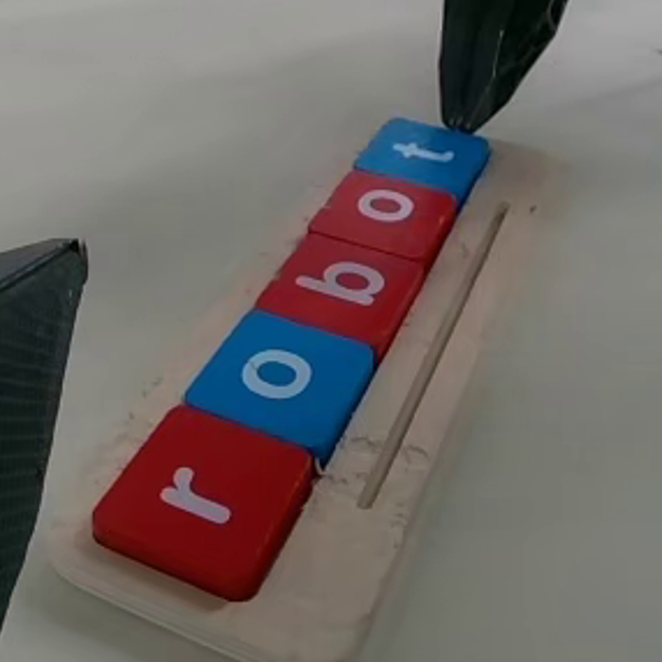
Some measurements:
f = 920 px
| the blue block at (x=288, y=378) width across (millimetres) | 30 |
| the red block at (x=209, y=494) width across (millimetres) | 31 |
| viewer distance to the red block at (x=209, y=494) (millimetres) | 154 |
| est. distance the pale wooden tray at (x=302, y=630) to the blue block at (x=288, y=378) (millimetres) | 50 |
